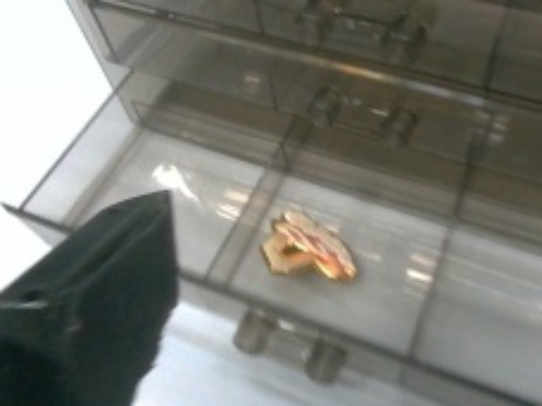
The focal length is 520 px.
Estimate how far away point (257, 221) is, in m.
0.205
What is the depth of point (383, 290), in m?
0.187
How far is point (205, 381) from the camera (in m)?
0.172
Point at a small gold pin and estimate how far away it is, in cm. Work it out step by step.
Pixel: (303, 245)
Edge pixels: (265, 240), (348, 250)
Span in the image = √((348 - 265)² + (250 - 240)²) = 84 px
True span ≈ 3.0 cm
Distance from the camera = focal length × true span / span in the image = 520 × 3.0 / 84 = 18.6 cm
